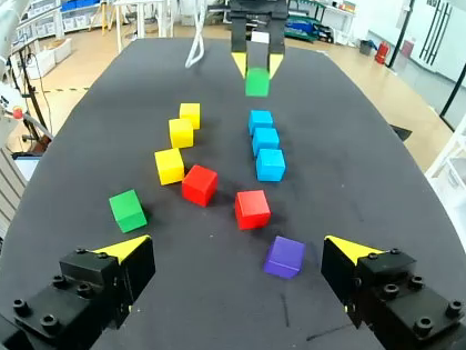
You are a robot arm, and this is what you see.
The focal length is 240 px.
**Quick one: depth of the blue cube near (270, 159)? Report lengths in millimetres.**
292 millimetres

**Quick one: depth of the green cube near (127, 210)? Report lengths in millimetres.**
207 millimetres

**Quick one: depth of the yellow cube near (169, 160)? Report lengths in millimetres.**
265 millimetres

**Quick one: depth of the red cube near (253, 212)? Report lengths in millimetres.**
232 millimetres

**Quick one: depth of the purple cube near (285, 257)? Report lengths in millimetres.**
200 millimetres

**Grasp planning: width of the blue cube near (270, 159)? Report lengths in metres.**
0.034 metres

